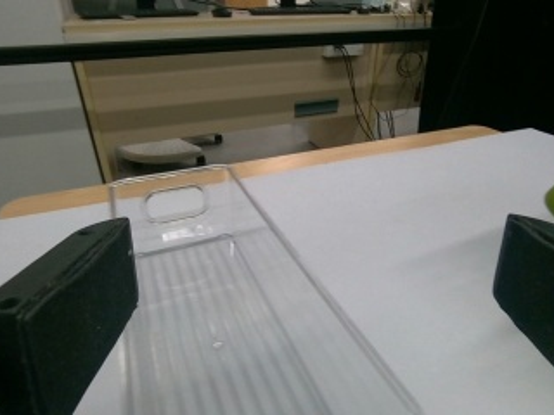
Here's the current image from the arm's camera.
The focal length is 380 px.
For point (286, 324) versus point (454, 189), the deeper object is point (454, 189).
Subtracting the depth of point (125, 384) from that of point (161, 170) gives 1.77 meters.
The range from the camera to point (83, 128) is 1.31 meters.
